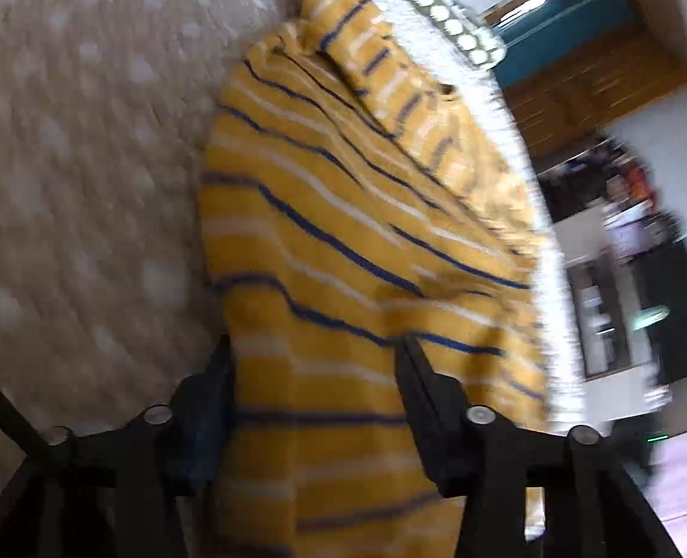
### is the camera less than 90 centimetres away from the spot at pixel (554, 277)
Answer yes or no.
Yes.

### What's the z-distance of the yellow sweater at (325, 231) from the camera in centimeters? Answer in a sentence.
Looking through the camera, the yellow sweater at (325, 231) is about 16.5 centimetres away.

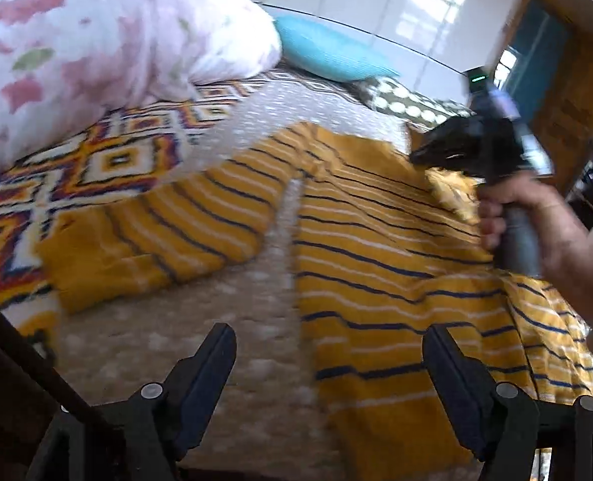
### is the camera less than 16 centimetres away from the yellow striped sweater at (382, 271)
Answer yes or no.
No.

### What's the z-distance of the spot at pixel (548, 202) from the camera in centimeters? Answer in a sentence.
Looking through the camera, the spot at pixel (548, 202) is about 19.6 centimetres away.

